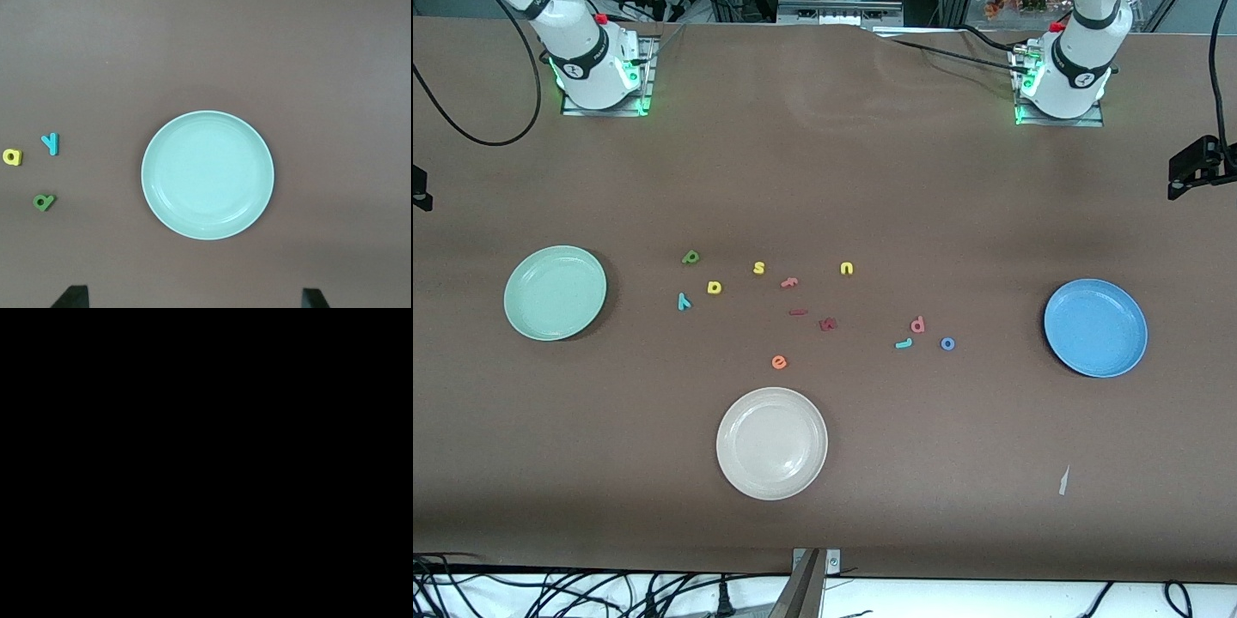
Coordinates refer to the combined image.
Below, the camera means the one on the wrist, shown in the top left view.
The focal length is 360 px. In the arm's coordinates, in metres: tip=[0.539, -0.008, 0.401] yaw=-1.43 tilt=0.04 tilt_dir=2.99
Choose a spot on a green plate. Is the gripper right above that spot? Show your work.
Green plate: at (209, 174)
Where the gripper would land: (216, 162)
Error right in the image ≈ -0.011 m
Error up in the image ≈ -0.020 m
Image right, in the arm's axes = (cos(yaw), sin(yaw)) = (cos(-1.43), sin(-1.43)) = (0.140, -0.990)
Image up, in the arm's axes = (-sin(yaw), cos(yaw)) = (0.990, 0.140)
Move = error right × image right + error up × image up = -0.011 × (0.140, -0.990) + (-0.020) × (0.990, 0.140) = (-0.021, 0.008) m
Target = tip + move = (0.539, -0.008) + (-0.021, 0.008) = (0.518, 0.000) m
Distance to move = √((-0.021)² + 0.008²) = 0.022 m
Lined up (within 0.02 m)? 0.022 ≥ 0.02, so no
